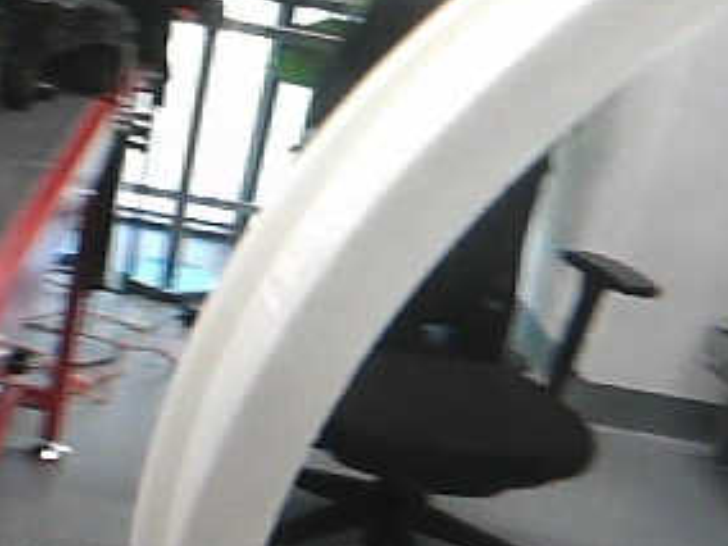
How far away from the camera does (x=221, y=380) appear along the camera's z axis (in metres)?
0.095

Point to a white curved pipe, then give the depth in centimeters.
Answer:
(442, 126), 8.9 centimeters

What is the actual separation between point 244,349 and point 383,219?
1.4 cm

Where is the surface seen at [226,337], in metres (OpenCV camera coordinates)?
(-0.010, 0.005, 0.100)

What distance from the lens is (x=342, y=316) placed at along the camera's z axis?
0.090 meters

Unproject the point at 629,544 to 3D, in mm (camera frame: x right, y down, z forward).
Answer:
(511, 535, 2689)

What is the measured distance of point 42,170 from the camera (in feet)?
5.264

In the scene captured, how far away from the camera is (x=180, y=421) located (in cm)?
10.8

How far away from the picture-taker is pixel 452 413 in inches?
82.32

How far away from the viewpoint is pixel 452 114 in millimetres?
89

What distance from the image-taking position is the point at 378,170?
0.091 meters

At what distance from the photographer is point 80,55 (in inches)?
86.52

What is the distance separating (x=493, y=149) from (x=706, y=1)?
0.018 meters
